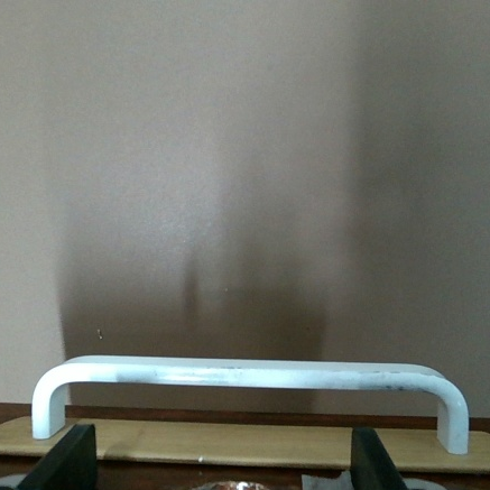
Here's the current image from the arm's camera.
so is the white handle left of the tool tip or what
Yes.
